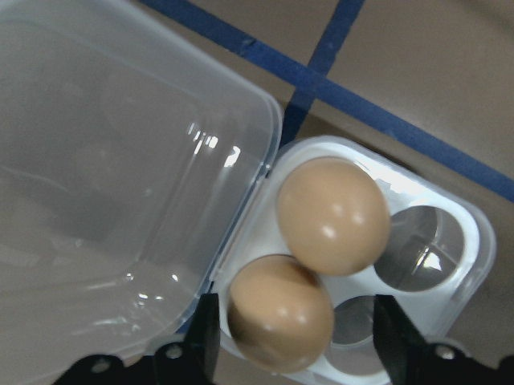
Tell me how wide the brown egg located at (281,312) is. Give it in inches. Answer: 1.7 in
